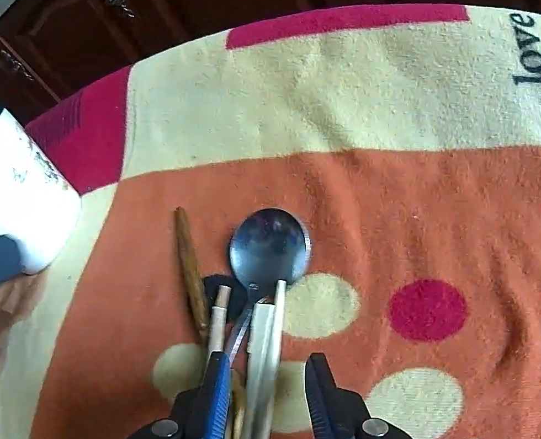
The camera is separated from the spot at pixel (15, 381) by 185mm.
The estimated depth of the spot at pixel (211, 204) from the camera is 202mm.
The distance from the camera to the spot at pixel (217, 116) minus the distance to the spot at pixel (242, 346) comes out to 75mm.
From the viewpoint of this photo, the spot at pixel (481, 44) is 154mm away.
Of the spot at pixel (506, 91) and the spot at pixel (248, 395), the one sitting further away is the spot at pixel (506, 91).
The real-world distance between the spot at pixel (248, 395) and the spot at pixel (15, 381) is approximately 202mm.
